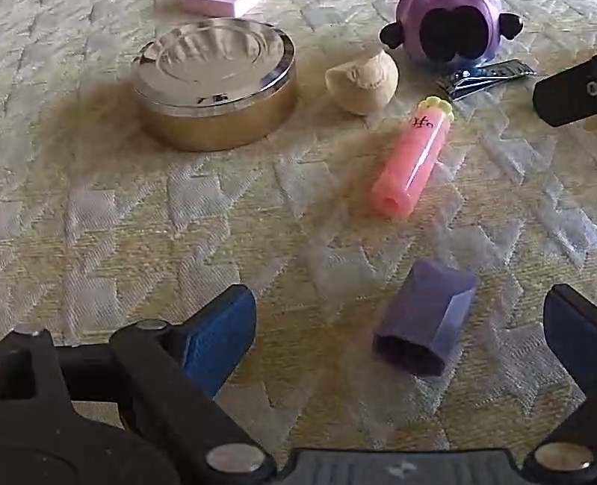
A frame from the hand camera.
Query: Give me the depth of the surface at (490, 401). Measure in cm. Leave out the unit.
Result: 15.2
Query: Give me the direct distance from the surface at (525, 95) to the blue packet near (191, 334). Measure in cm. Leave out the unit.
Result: not found
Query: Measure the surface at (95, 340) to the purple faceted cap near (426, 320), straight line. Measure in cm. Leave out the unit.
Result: 10.5
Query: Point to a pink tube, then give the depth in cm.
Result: (412, 160), 20.1 centimetres
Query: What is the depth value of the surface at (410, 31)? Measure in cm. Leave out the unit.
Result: 24.2
